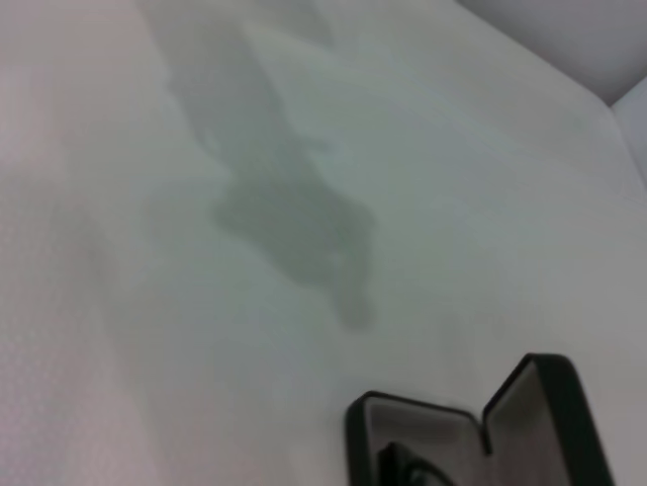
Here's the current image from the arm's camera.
(1) Let me know whether the open case at <444, 429> is farther from the camera than 0.1m. Return a boolean.
Solution: True
(2) Let me know whether point <304, 255> is farther from the camera than 0.2m. Return a boolean.
Solution: True
(3) Let me know whether point <477, 256> is farther from the camera than 0.22m. Return a boolean.
Solution: True
